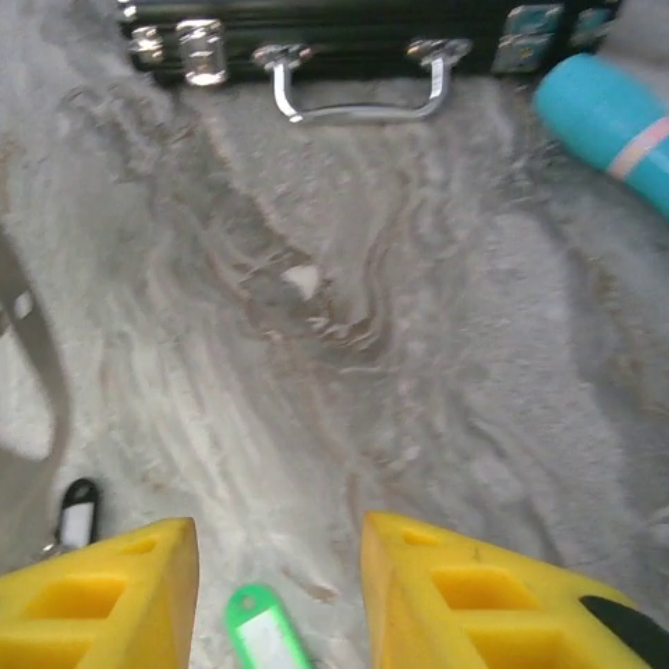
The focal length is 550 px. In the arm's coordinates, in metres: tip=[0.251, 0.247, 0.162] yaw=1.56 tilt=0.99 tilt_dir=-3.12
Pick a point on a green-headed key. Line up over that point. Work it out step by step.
Green-headed key: at (264, 634)
Spot straight below the gripper: (295, 610)
Offset right in the picture ≈ -0.012 m
Offset up in the picture ≈ -0.009 m
Picture right, in the arm's axes = (cos(yaw), sin(yaw)) = (cos(1.56), sin(1.56)) = (0.011, 1.000)
Picture up, in the arm's axes = (-sin(yaw), cos(yaw)) = (-1.000, 0.011)
Move = offset right · picture right + offset up · picture up = -0.012 · (0.011, 1.000) + (-0.009) · (-1.000, 0.011) = (0.009, -0.012) m
New position = tip + move = (0.251, 0.247) + (0.009, -0.012) = (0.260, 0.235) m
Distance to move = √(0.009² + (-0.012)²) = 0.015 m
Lined up already (within 0.02 m)? 0.015 < 0.02, so yes
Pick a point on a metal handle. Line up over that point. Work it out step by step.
Metal handle: at (361, 113)
Spot straight below the gripper: (295, 610)
Offset right in the picture ≈ 0.050 m
Offset up in the picture ≈ 0.271 m
Picture right, in the arm's axes = (cos(yaw), sin(yaw)) = (cos(1.56), sin(1.56)) = (0.011, 1.000)
Picture up, in the arm's axes = (-sin(yaw), cos(yaw)) = (-1.000, 0.011)
Move = offset right · picture right + offset up · picture up = 0.050 · (0.011, 1.000) + 0.271 · (-1.000, 0.011) = (-0.270, 0.053) m
New position = tip + move = (0.251, 0.247) + (-0.270, 0.053) = (-0.019, 0.300) m
Distance to move = √((-0.270)² + 0.053²) = 0.275 m
Lined up already (within 0.02 m)? 0.275 ≥ 0.02, so no
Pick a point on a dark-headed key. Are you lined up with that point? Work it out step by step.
Dark-headed key: at (78, 513)
Spot straight below the gripper: (295, 610)
Offset right in the picture ≈ -0.092 m
Offset up in the picture ≈ 0.039 m
Picture right, in the arm's axes = (cos(yaw), sin(yaw)) = (cos(1.56), sin(1.56)) = (0.011, 1.000)
Picture up, in the arm's axes = (-sin(yaw), cos(yaw)) = (-1.000, 0.011)
Move = offset right · picture right + offset up · picture up = -0.092 · (0.011, 1.000) + 0.039 · (-1.000, 0.011) = (-0.040, -0.092) m
New position = tip + move = (0.251, 0.247) + (-0.040, -0.092) = (0.211, 0.155) m
Distance to move = √((-0.040)² + (-0.092)²) = 0.100 m
Lined up (within 0.02 m)? 0.100 ≥ 0.02, so no
